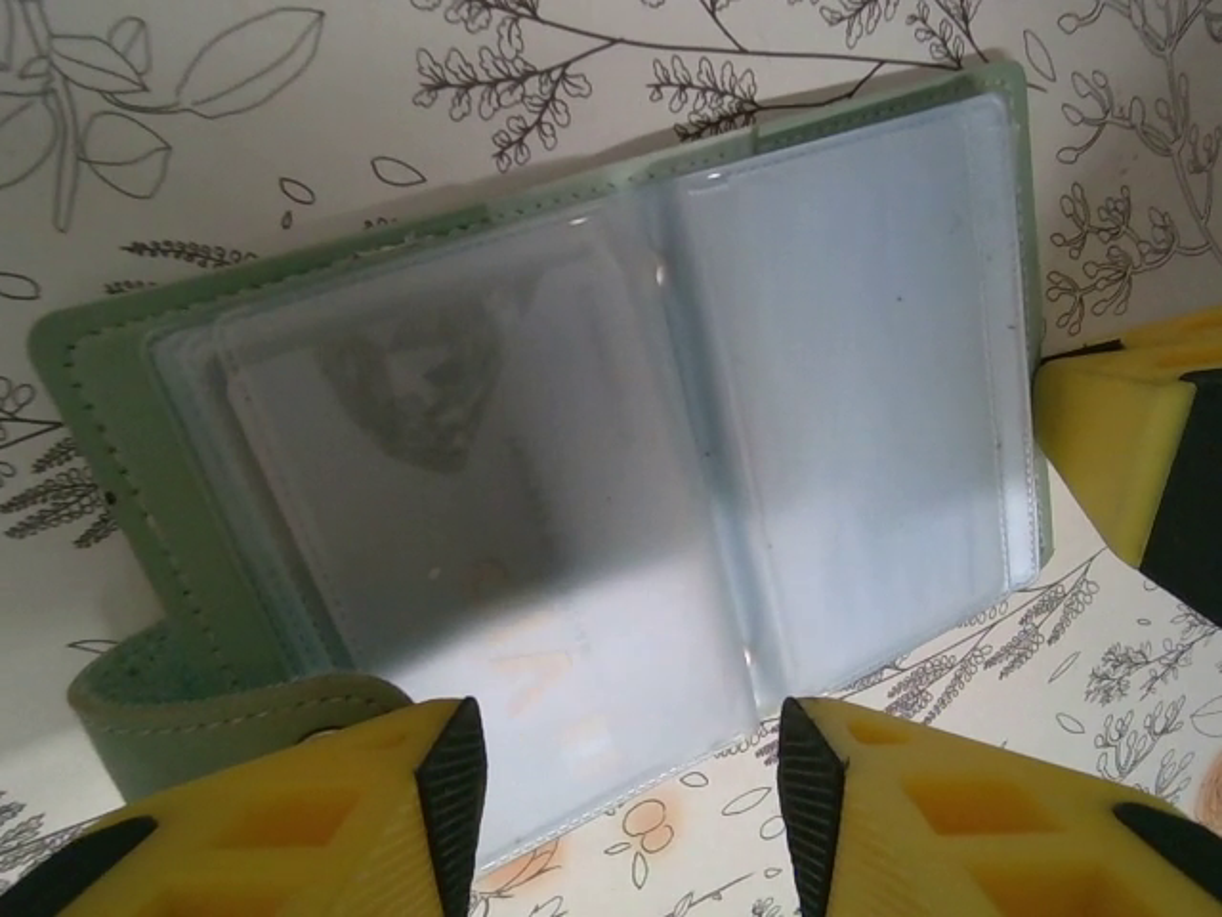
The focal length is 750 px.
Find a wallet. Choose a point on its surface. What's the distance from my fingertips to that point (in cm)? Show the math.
Where the fingertips would meet: pixel (631, 732), depth ≈ 9.4 cm
Wallet: pixel (625, 453), depth ≈ 11.4 cm
Forward = object depth - fingertip depth = 11.4 - 9.4 = 2.0 cm
Right of the fingertips ≈ -0.1 cm
Down from the fingertips ≈ -3.5 cm
Total distance = √(forward² + right² + down²) = √(2.0² + (-0.1)² + (-3.5)²) = 4.0 cm
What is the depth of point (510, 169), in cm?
10.6
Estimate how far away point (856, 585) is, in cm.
13.7
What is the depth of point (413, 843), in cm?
6.7
